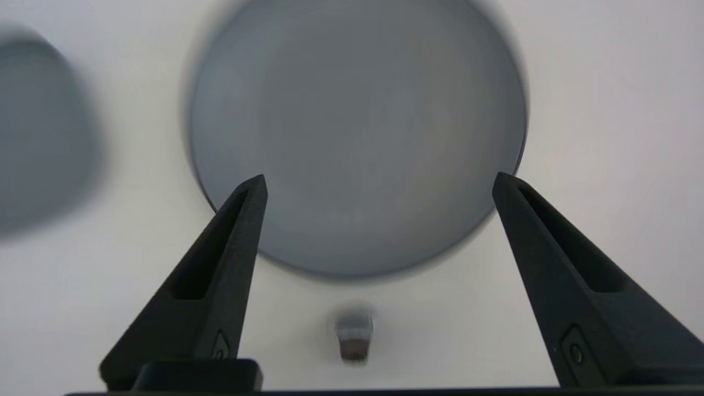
Does a 1.5 cm opening suffice to grasp the capsule across its width? Reply YES or NO. NO
Give me the depth of the smaller grey dish. No need to be exact. 27 cm
Can you tell how far the capsule is from the camera? No need to be exact. 23 cm
